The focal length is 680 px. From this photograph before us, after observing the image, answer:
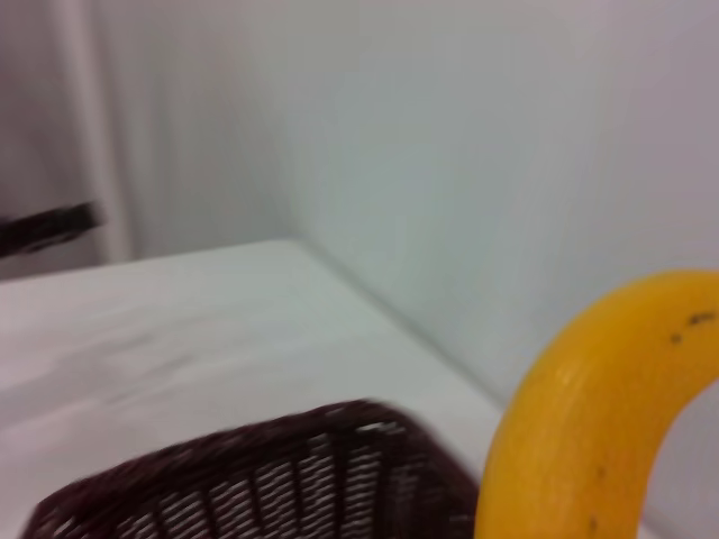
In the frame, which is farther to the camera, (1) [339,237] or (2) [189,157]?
(2) [189,157]

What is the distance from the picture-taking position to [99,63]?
120.7 cm

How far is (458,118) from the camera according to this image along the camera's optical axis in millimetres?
537

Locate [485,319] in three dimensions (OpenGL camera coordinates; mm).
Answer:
(98, -40, -563)

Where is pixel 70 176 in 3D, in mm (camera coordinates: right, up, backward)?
(-561, 178, -1297)

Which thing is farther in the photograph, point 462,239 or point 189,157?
point 189,157

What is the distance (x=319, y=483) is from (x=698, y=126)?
284 mm

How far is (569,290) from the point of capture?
0.471 meters

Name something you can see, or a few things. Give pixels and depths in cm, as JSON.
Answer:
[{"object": "basket", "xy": [282, 477], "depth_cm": 37.5}]

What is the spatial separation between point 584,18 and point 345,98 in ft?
1.005

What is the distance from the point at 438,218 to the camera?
59.0 cm

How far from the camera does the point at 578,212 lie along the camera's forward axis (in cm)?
45.0

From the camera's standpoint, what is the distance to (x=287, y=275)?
30.23 inches

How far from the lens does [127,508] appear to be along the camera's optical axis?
0.335 meters

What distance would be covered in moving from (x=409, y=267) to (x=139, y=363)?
25.7cm

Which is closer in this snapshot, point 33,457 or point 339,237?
point 33,457

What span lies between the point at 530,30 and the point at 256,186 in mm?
532

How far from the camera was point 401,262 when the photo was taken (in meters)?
0.659
